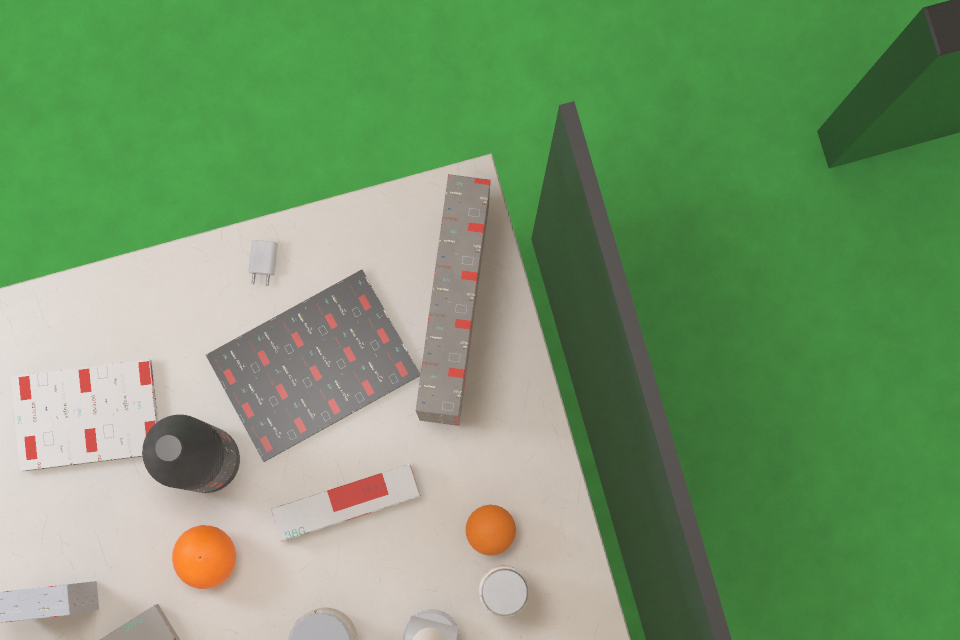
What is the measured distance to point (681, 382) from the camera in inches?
132.41

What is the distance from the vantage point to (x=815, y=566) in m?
3.325

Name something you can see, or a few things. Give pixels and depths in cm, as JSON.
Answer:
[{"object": "book", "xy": [313, 365], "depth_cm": 242.5}, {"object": "plug", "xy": [263, 259], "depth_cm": 243.2}]

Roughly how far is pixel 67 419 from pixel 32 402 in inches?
2.03

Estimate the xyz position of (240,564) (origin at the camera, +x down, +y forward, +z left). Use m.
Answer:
(0.320, 2.403, 0.314)

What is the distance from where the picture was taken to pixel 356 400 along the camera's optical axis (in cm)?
242.0

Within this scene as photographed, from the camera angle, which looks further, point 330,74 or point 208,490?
point 330,74

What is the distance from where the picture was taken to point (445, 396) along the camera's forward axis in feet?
7.348

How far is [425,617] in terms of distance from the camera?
2.362m

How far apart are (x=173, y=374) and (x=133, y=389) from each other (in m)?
0.057

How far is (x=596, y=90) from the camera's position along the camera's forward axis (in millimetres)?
3427

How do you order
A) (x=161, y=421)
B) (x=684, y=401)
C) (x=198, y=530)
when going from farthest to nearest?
(x=684, y=401) > (x=198, y=530) > (x=161, y=421)

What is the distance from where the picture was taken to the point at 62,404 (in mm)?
2407

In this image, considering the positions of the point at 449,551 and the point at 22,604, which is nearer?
the point at 22,604

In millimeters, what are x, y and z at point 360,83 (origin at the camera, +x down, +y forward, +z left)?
(-441, 3425, 223)

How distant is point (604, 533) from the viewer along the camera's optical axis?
3.330 metres

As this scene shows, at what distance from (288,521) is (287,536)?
0.019 meters

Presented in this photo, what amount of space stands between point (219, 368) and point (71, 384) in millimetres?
194
